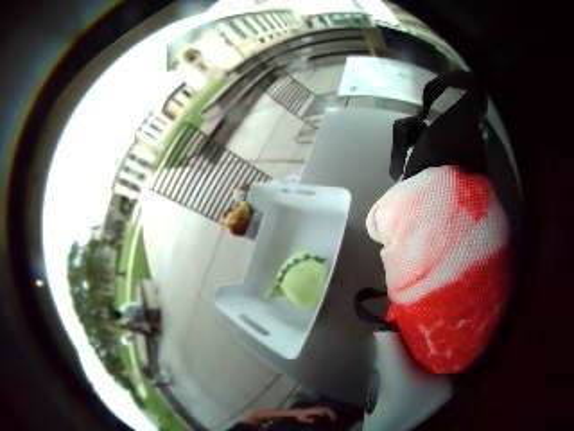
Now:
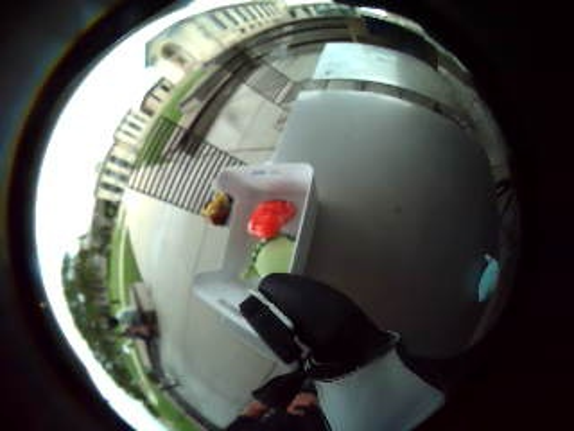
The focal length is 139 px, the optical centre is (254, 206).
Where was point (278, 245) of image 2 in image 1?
[306, 267]
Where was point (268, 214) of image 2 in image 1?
moved
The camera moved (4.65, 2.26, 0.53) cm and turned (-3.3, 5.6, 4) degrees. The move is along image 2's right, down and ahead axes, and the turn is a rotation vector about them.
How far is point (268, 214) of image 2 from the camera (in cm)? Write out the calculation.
In image 1: it moved, so can't triangulate
Depth: about 33.6 cm
